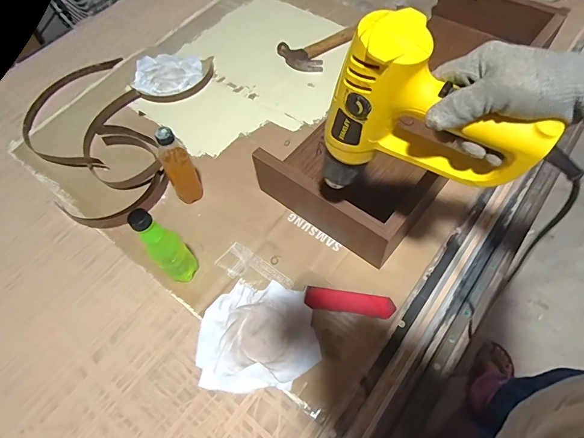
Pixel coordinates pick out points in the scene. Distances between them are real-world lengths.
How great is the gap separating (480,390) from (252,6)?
4.214 feet

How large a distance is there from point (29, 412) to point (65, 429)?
7.7cm

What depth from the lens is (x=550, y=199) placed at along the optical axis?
1.464 m

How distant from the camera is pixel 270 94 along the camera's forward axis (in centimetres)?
92.0

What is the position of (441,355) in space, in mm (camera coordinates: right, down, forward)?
(268, 247, 684)

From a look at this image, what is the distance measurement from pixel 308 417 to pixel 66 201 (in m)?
0.637

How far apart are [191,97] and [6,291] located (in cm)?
56.1

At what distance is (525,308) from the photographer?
4.191 ft

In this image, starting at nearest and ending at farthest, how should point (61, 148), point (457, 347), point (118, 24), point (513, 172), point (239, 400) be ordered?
point (513, 172)
point (239, 400)
point (457, 347)
point (61, 148)
point (118, 24)

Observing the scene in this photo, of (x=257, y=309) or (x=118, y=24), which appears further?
(x=118, y=24)

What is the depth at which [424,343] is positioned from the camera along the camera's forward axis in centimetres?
64.8

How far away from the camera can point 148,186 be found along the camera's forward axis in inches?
31.42

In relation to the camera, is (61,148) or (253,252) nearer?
(253,252)

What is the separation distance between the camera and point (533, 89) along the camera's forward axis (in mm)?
294

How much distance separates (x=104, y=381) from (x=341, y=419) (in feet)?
1.249

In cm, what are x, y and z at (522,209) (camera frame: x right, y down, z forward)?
(49.6, -2.1, 81.6)

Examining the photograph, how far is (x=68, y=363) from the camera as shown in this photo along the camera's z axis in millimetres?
631

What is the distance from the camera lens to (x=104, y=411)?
58.7 centimetres

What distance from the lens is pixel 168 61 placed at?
986 mm

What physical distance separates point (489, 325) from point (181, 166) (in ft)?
3.730

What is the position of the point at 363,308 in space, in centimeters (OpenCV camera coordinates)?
(11.9, 15.0, 63.4)

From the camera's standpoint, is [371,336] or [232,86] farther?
[232,86]

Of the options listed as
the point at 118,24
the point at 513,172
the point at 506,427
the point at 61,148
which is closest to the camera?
the point at 513,172
